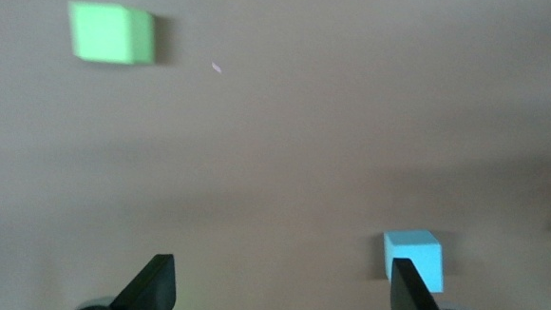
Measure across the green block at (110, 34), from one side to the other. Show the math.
Real size ≈ 6.2 cm
Edges: (109, 62), (113, 4)
Size in pixels = sqrt((113 - 109)^2 + (62 - 4)^2) = 58 px
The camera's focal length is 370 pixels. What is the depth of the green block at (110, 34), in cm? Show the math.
Depth = focal length * real size / size in pixels = 370 * 6.2 / 58 = 39.6 cm
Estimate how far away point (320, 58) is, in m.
0.46
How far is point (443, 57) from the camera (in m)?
0.45
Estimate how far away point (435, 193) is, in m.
0.49
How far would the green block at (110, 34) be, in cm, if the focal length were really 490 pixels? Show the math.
Depth = focal length * real size / size in pixels = 490 * 6.2 / 58 = 52.4 cm
